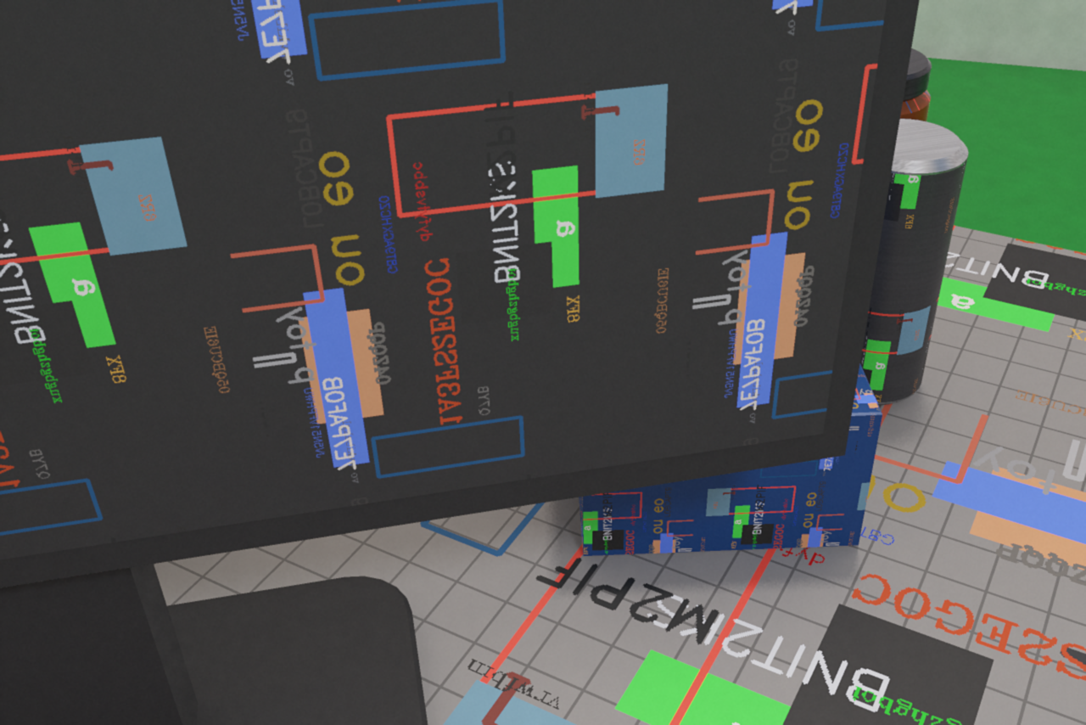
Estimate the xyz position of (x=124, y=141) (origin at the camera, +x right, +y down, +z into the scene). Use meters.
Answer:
(-0.096, -0.051, 0.261)

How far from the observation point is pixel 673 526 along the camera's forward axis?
1.580 feet

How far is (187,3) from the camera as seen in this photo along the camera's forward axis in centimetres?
24.7

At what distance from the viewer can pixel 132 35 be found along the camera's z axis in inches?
9.77

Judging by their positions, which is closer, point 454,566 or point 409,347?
point 409,347

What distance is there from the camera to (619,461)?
1.139ft

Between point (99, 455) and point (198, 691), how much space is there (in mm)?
153

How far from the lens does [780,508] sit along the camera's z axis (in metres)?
0.477

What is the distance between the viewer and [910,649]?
445 mm

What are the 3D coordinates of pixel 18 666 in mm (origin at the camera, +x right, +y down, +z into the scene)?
(-166, 96, 360)

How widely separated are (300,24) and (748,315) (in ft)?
0.483

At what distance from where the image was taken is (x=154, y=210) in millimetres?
272

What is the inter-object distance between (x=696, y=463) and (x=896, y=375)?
0.239 m

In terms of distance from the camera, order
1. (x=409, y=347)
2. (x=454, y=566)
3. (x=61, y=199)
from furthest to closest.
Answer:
(x=454, y=566)
(x=409, y=347)
(x=61, y=199)

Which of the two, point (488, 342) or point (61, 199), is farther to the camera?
point (488, 342)

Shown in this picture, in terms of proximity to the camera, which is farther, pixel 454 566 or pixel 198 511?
pixel 454 566

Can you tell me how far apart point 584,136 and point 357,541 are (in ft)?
0.899

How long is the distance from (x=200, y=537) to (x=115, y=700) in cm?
8.6

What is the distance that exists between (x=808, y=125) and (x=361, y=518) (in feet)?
0.559

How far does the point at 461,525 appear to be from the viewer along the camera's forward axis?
1.671ft

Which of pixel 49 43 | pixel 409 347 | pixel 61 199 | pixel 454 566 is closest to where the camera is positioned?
pixel 49 43

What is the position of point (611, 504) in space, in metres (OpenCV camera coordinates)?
(0.028, 0.059, 0.473)

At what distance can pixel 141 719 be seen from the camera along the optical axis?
0.384m
